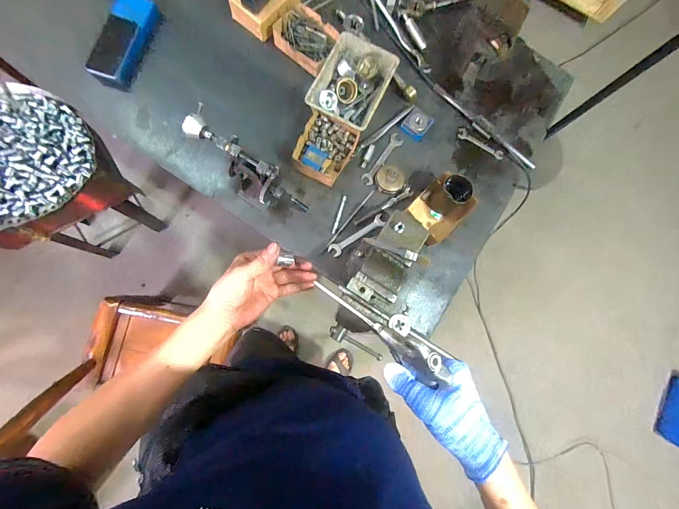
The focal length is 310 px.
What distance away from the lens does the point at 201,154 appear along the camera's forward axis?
0.80m

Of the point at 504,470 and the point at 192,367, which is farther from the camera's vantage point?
the point at 192,367

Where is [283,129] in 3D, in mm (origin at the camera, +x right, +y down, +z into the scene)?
(-149, -335, 814)

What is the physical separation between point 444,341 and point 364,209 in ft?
3.32

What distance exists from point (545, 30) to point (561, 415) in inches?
86.04

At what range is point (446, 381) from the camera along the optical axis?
0.28 meters

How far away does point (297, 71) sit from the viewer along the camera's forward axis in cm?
85.4

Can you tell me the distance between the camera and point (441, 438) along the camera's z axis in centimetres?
29.4

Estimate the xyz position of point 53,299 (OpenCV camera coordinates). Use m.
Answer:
(-1.296, 0.203, 1.382)

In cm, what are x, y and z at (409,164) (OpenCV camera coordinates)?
(19.8, -25.4, 86.1)

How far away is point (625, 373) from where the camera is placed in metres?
1.50

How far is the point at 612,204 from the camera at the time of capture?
5.878ft

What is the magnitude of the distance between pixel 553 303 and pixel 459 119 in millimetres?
1117

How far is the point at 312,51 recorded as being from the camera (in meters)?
0.86

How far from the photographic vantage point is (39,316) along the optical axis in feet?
4.50

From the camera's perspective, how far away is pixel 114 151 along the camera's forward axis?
4.394 feet

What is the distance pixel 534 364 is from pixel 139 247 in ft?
6.25

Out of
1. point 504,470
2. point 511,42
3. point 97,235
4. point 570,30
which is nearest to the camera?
point 504,470

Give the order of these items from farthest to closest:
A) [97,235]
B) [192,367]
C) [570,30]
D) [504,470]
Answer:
[570,30] → [97,235] → [192,367] → [504,470]

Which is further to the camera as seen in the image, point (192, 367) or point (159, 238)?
point (159, 238)

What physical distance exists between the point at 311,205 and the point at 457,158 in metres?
0.45

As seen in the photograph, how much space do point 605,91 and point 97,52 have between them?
1.64 metres

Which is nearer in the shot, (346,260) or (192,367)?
(192,367)
